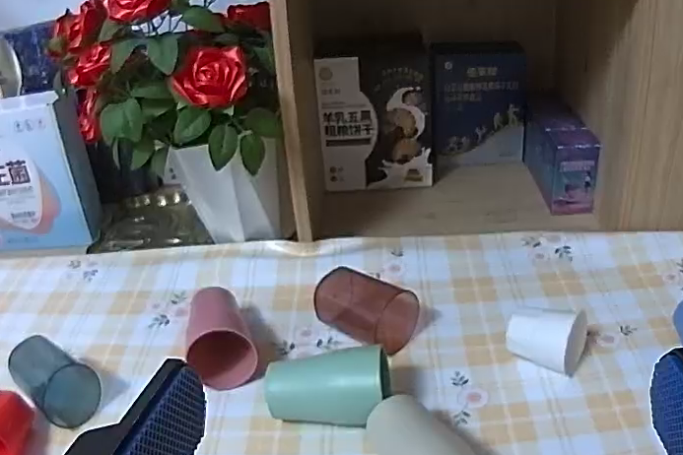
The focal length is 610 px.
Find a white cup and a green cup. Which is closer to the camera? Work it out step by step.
White cup: at (543, 336), depth ≈ 57.0 cm
Green cup: at (335, 389), depth ≈ 50.5 cm
Depths: 50.5 < 57.0
Answer: green cup
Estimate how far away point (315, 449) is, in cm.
51.1
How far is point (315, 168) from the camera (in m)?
0.849
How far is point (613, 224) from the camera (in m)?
0.828
